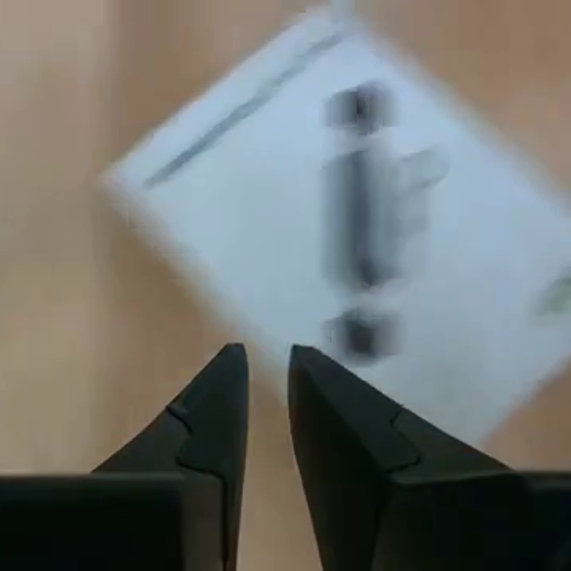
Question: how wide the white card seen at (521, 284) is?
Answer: ~12.5 centimeters

